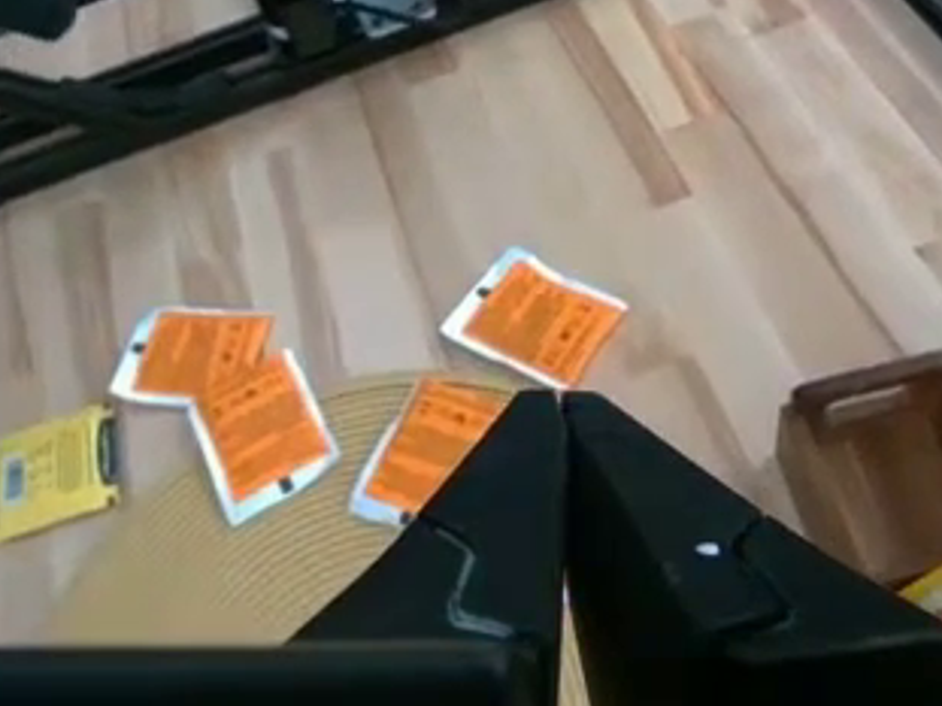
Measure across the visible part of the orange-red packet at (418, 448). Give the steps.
Real span ≈ 8.5 cm
Edges: (364, 516), (469, 386)
Apparent span = √((469 − 364)² + (516 − 386)²) = 167 px
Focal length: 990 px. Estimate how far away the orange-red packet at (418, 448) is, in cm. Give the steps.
Distance from the camera = focal length × real span / apparent span = 990 × 8.5 / 167 = 50.4 cm
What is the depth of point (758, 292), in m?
0.526
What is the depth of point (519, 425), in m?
0.094
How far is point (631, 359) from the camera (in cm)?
51.8
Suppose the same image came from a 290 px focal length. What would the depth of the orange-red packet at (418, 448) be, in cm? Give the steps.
Distance from the camera = focal length × real span / apparent span = 290 × 8.5 / 167 = 14.8 cm
